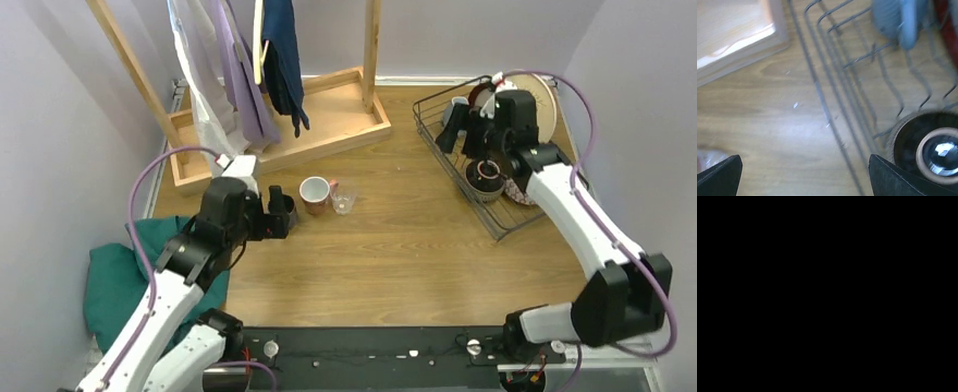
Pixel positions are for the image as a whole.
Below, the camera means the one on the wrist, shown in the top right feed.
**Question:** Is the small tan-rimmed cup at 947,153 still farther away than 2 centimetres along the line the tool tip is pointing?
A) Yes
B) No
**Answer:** A

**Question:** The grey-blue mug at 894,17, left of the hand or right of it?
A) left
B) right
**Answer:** B

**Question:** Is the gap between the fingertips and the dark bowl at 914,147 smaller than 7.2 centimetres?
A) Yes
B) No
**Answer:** B

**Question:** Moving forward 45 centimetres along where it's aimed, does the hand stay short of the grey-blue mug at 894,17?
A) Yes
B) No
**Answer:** B

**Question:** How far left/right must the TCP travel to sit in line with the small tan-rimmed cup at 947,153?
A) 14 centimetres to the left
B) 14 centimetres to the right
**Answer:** B

